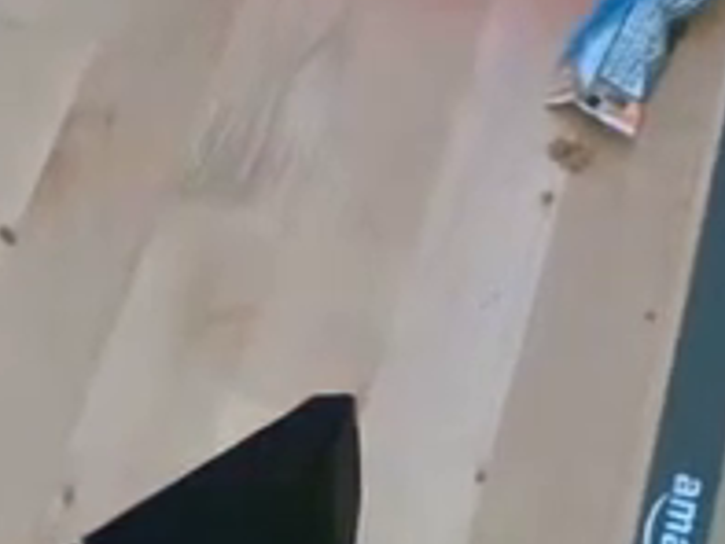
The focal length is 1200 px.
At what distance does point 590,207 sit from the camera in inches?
17.16

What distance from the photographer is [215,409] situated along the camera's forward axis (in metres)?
0.43

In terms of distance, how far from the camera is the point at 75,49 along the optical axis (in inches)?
18.64

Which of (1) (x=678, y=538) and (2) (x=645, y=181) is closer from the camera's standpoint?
(1) (x=678, y=538)

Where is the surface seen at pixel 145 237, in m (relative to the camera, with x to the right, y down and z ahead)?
(-0.076, -0.013, 0.447)

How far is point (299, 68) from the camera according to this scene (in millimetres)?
464

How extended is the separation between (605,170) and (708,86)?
2.15 inches

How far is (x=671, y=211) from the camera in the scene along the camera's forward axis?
0.43 m

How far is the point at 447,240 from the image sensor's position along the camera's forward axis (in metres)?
0.44

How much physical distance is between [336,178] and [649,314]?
126 millimetres

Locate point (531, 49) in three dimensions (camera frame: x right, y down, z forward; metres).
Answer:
(0.067, -0.087, 0.458)

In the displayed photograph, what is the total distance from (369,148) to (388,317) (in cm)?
6.6

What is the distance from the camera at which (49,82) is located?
470 millimetres

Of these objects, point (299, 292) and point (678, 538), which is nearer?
point (678, 538)

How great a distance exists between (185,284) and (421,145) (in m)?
0.10

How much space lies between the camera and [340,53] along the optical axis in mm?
464

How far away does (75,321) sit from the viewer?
44.0 cm

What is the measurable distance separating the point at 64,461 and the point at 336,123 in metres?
0.15

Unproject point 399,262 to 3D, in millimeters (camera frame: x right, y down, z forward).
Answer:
(15, -4, 436)

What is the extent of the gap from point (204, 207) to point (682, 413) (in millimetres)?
188
